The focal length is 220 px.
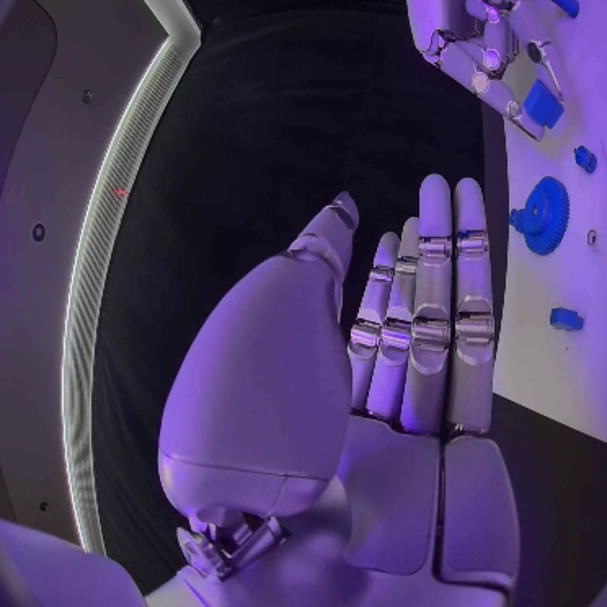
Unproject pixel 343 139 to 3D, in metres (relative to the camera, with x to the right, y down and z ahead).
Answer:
(0.109, -0.372, 0.555)

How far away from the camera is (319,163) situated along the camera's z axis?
0.57m

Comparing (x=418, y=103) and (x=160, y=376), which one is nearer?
(x=418, y=103)

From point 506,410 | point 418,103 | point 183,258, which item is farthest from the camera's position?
point 183,258

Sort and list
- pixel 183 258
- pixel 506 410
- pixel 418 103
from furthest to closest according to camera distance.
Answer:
pixel 183 258 → pixel 418 103 → pixel 506 410

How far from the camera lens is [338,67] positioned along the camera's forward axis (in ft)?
1.92

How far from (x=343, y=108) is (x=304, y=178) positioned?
0.23m

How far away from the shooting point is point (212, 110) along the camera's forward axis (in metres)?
0.75

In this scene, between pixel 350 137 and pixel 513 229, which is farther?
pixel 350 137

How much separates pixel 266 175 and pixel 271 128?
0.499ft

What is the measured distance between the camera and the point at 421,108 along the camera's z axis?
48.8 centimetres

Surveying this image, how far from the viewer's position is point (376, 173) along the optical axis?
1.696ft

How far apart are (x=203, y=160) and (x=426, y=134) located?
766 millimetres

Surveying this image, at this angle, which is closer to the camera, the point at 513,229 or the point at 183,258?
the point at 513,229

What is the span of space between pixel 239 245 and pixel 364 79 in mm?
589

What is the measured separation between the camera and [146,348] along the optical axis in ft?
2.44

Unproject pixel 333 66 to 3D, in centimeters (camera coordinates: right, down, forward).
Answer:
(9.2, -65.9, 59.1)

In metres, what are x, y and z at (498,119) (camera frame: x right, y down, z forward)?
(0.298, -0.224, 0.208)

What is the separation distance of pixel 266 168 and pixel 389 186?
365 millimetres

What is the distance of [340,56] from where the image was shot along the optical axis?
1.929 feet

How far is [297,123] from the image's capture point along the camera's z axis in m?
0.61

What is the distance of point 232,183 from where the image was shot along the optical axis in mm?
663

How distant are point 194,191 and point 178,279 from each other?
10.28 inches
